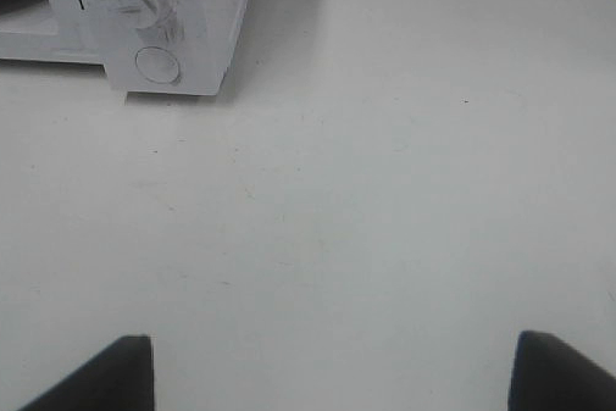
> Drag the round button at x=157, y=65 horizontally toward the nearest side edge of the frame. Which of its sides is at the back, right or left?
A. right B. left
A.
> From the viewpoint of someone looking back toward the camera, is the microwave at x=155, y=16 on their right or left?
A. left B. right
B.
